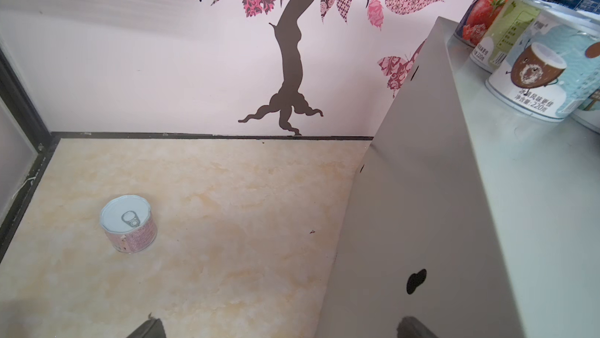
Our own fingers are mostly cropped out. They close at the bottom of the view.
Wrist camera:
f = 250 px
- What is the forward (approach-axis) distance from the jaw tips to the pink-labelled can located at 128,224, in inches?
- The pink-labelled can located at 128,224 is 11.0 inches ahead.
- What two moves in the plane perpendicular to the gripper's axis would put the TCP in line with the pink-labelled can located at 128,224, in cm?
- It's 24.1 centimetres left and 13.6 centimetres down in the gripper's frame.
